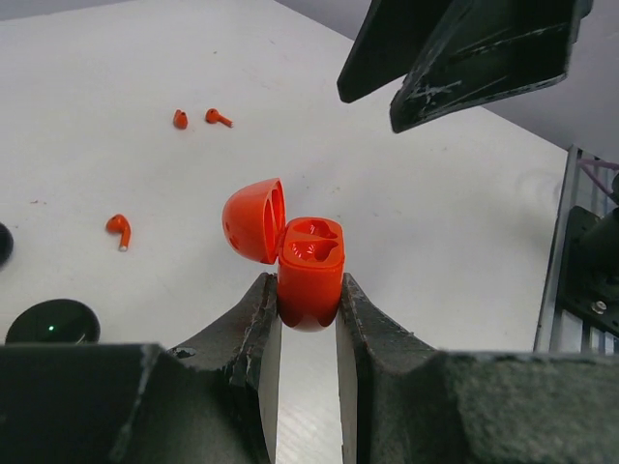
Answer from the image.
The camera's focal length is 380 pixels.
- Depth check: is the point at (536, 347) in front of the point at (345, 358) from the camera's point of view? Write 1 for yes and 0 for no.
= 0
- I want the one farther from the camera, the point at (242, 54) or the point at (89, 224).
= point at (242, 54)
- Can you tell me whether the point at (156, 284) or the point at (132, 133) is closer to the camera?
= point at (156, 284)
